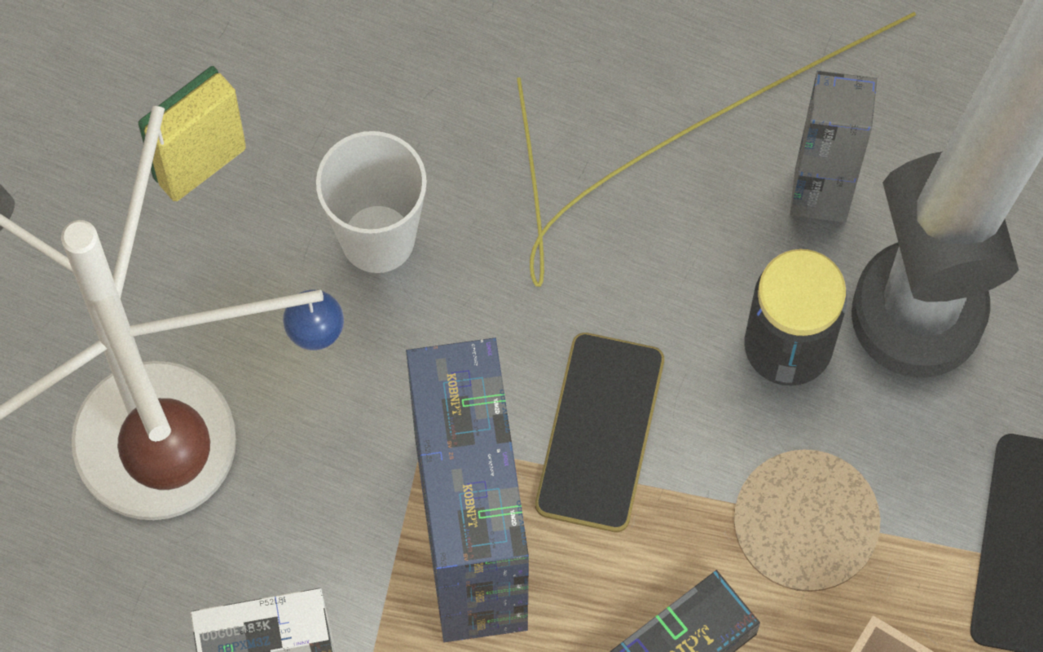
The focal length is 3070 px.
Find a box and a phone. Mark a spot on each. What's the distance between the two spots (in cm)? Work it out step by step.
Box: pixel (469, 489), depth: about 199.6 cm
Phone: pixel (600, 432), depth: about 221.1 cm
Difference across the image: about 9.5 cm
Depth difference = 221.1 - 199.6 = 21.5 cm
Straight-line distance = sqrt(difference across the image^2 + depth difference^2) = sqrt(9.5^2 + 21.5^2) = 23.5 cm
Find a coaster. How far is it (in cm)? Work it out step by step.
Position in the image: (807, 520)
Opposite edges: (734, 520), (879, 520)
Size in pixels = 879 - 734 = 145 px
Physical size: about 10.4 cm
Distance = focal length * physical size / size in pixels = 3070 * 10.4 / 145 = 220.2 cm
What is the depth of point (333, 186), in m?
2.21
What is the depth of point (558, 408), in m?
2.22
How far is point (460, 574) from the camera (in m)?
2.00
